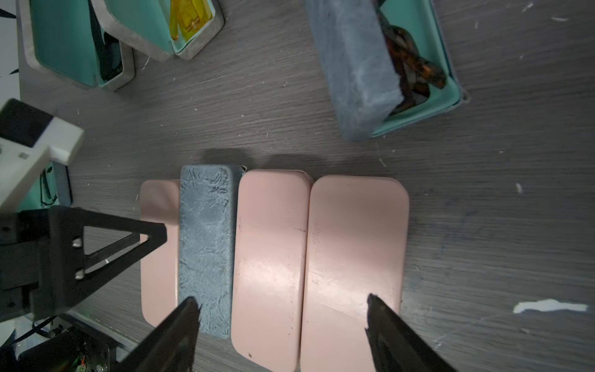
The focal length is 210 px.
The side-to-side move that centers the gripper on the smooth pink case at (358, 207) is 5 centimeters to the right.
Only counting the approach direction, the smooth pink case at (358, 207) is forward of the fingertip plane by 6 centimeters.
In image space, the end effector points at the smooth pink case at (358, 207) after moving up.
